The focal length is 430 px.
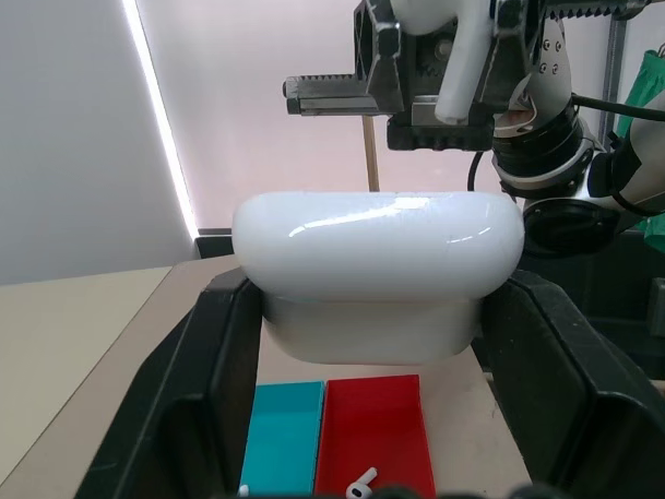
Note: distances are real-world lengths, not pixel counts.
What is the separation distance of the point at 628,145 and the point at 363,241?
0.956ft

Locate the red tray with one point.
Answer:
(371, 434)

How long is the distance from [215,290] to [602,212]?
1.059 feet

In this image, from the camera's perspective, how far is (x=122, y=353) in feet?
1.653

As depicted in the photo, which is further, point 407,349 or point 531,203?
point 531,203

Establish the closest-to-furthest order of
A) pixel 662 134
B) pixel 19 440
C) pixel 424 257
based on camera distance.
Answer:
pixel 424 257
pixel 662 134
pixel 19 440

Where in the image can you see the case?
(378, 268)

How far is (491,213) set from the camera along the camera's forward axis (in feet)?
0.253

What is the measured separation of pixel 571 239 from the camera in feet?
1.098

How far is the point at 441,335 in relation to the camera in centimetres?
9.3

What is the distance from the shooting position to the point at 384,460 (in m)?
0.304

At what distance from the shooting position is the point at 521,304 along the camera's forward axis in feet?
0.250

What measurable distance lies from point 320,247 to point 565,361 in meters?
0.042

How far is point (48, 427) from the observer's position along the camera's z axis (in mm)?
397

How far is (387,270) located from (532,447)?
38mm

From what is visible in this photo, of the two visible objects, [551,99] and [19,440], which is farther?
[19,440]

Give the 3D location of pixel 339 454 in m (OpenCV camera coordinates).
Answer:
(0.005, 0.151, 0.313)

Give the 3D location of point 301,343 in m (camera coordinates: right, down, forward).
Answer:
(-0.007, 0.021, 0.098)

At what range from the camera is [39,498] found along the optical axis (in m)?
0.322
